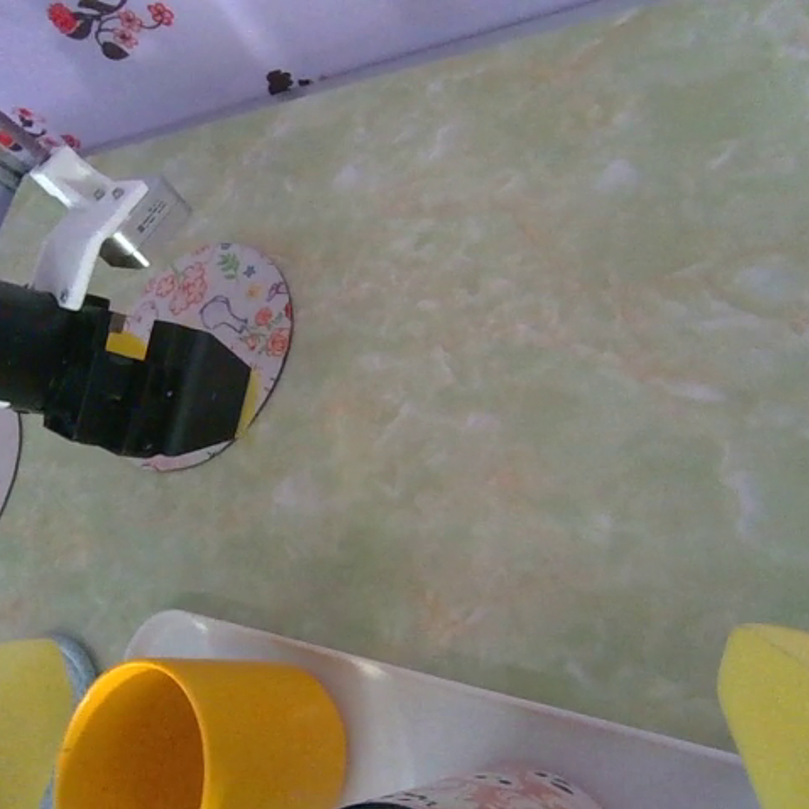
(1) If someone slid the drawn-on coaster @ <225, 287> over to the yellow cup @ <168, 733>, would it travel up or down in the frame?
Solution: down
(2) which way from the gripper is the yellow cup @ <168, 733> in the image, left or right?
Solution: left
(3) hand right of the drawn-on coaster @ <225, 287>?
Solution: yes
(4) Looking at the yellow cup @ <168, 733>, would the drawn-on coaster @ <225, 287> have to come closer to the camera or go farther from it to end up there?
Solution: closer
